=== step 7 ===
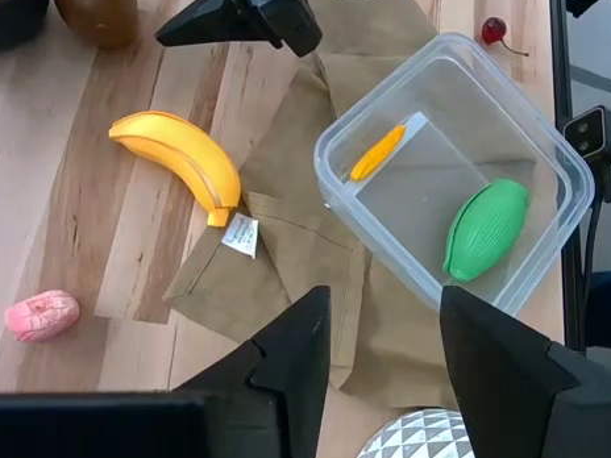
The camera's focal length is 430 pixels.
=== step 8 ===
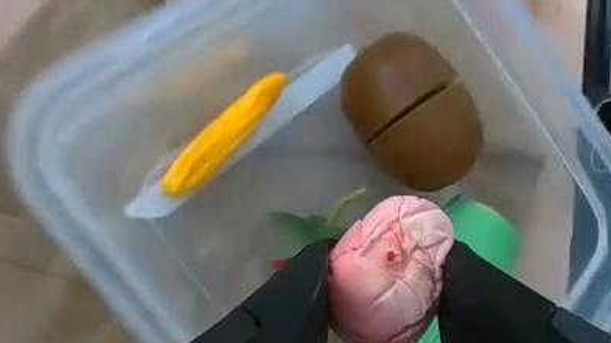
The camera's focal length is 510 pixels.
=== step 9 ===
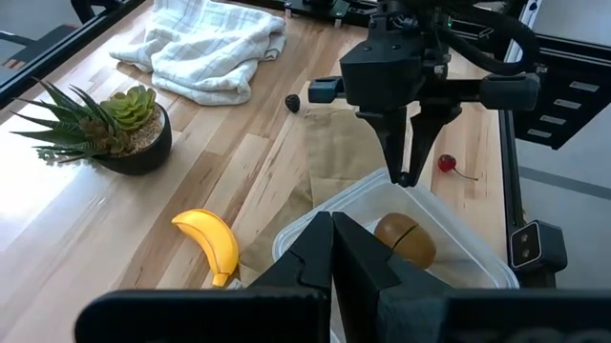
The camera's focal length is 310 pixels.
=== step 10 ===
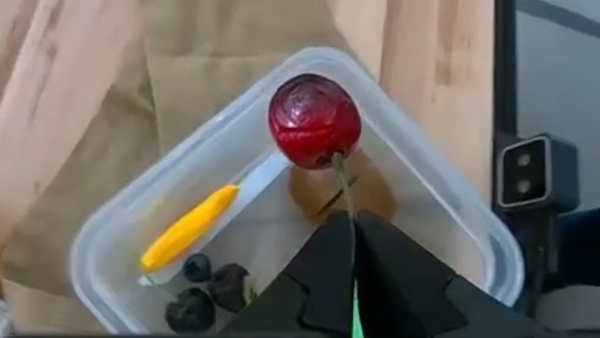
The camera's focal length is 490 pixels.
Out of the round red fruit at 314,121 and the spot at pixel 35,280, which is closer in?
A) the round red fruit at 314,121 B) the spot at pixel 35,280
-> A
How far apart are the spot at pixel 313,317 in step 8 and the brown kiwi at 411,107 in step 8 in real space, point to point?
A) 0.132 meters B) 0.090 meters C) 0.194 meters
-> A
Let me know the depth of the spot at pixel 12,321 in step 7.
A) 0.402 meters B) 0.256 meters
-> B
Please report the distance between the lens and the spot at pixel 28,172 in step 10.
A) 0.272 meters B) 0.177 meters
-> A
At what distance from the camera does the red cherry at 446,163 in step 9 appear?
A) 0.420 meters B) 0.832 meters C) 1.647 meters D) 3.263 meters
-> A
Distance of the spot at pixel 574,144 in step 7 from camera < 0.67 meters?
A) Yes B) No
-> A
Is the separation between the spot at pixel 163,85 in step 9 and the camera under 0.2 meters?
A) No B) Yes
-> A
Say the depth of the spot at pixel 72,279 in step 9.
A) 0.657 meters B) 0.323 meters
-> B
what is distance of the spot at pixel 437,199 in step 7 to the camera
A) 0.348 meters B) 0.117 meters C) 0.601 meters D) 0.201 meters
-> A
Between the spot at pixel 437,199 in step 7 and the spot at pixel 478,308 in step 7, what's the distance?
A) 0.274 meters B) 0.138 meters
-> A
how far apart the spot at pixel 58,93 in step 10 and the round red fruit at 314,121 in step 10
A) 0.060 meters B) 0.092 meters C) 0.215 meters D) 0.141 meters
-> C
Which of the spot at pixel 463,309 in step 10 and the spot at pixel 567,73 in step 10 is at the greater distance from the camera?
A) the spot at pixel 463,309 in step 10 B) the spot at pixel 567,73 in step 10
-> B
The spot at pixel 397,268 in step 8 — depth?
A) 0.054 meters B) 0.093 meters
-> B
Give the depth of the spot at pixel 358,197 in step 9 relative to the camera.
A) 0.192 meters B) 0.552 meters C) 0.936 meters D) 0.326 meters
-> D
